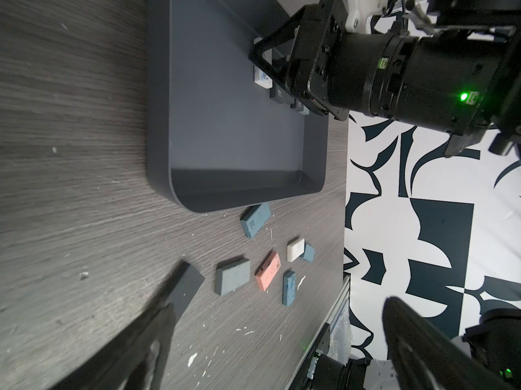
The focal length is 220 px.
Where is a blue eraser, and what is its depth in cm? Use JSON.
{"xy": [289, 289], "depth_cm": 35.5}
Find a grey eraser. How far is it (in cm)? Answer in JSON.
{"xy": [232, 274], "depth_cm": 23.6}
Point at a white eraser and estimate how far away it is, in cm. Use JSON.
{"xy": [295, 248], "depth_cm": 36.7}
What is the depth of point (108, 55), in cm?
13.7
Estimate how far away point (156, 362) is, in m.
0.084
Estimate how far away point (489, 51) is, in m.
0.116
